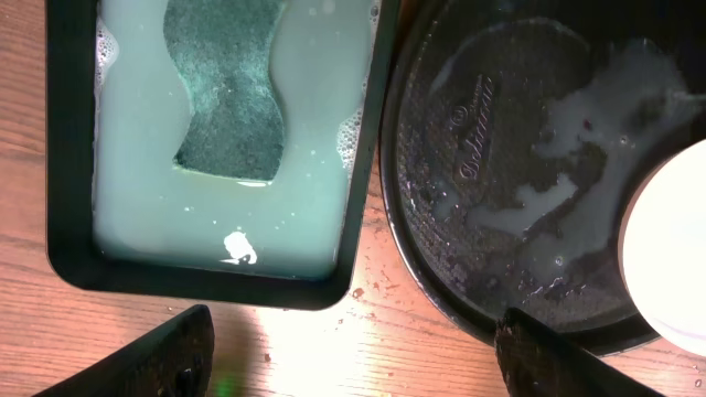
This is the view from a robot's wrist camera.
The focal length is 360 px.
### how far away is the point at <399, 191> from the camera in this shot
I need it in meters. Round it.
about 0.26 m

### So how far away from us is the point at <257, 349> in this picture (meters)? Round it.
about 0.29 m

### The point at <487, 70> is how far from the camera (meters)? Round it.
about 0.26 m

